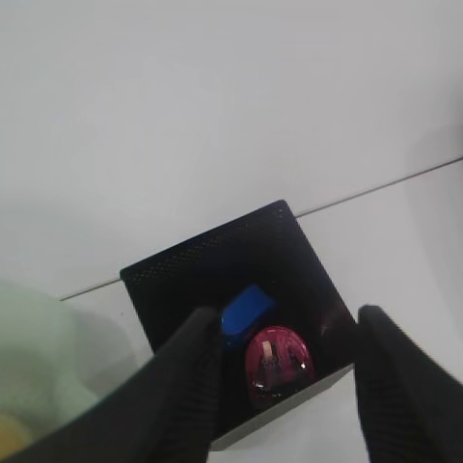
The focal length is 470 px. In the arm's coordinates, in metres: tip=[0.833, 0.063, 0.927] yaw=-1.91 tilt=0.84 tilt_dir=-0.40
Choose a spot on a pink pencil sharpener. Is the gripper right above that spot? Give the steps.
Pink pencil sharpener: pixel (278, 360)
Going straight down, the gripper lands at: (274, 374)
Gap right in the image ≈ 0.001 m
Gap up in the image ≈ 0.005 m
Image right, in the arm's axes = (cos(yaw), sin(yaw)) = (cos(-1.91), sin(-1.91)) = (-0.333, -0.943)
Image up, in the arm's axes = (-sin(yaw), cos(yaw)) = (0.943, -0.333)
Move = gap right * image right + gap up * image up = 0.001 * (-0.333, -0.943) + 0.005 * (0.943, -0.333) = (0.004, -0.003) m
New position = tip + move = (0.833, 0.063) + (0.004, -0.003) = (0.837, 0.060) m
Length of the move = sqrt(0.004^2 + (-0.003)^2) = 0.005 m
Lined up (within 0.02 m)? 0.005 < 0.02, so yes
